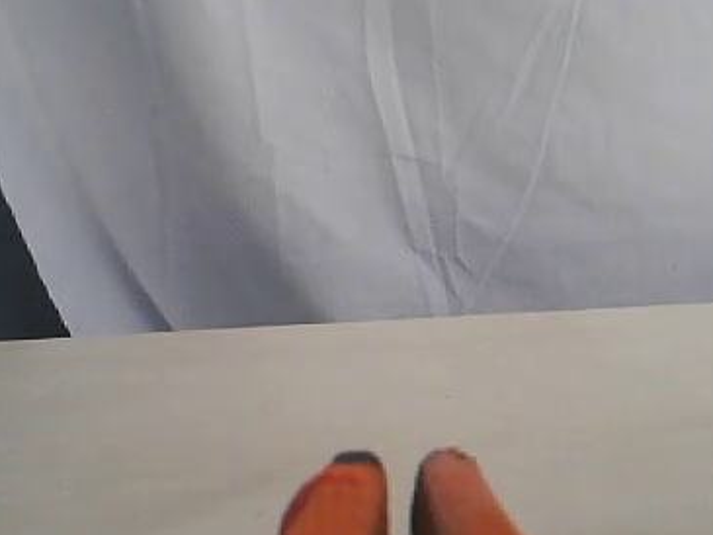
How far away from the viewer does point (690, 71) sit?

around 71.8 cm

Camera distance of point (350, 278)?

around 78.1 cm

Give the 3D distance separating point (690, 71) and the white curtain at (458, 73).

around 17.6 cm

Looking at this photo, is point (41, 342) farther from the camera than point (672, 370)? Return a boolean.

true

